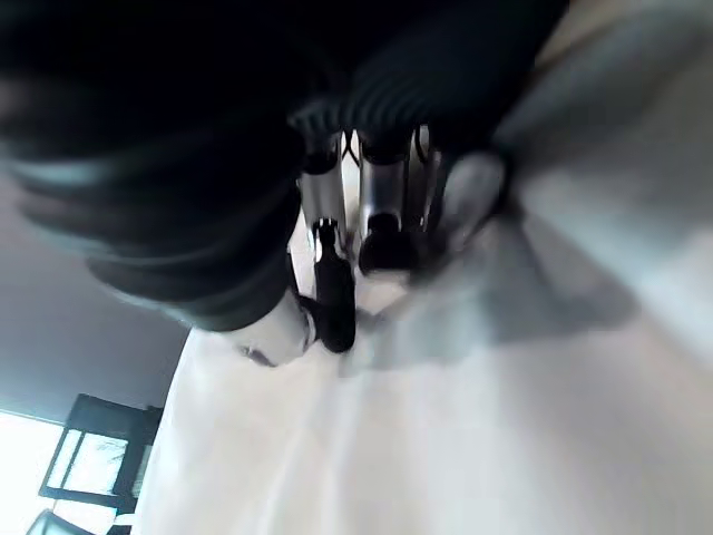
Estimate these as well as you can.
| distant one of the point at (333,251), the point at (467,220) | The point at (333,251). |
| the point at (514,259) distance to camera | 91 mm. |
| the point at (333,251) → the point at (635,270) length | 85 mm. |
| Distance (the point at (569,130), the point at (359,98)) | 62 mm. |
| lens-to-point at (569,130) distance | 95 mm. |
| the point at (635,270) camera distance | 72 mm. |
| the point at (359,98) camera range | 72 mm. |
